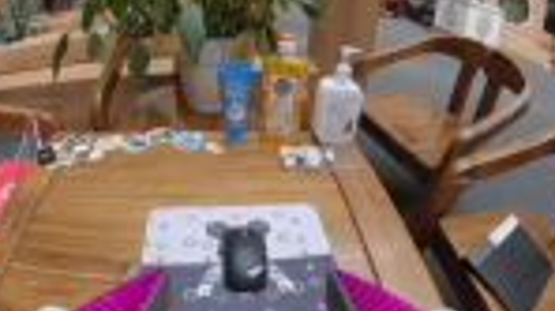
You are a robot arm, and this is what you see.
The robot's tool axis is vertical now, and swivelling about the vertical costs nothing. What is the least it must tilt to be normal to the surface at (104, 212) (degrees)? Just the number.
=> 0
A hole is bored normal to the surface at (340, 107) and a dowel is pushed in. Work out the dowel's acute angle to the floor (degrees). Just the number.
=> 0
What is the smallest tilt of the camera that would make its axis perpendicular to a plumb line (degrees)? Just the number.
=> 33
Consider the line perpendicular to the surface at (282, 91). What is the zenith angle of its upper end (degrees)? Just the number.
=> 89
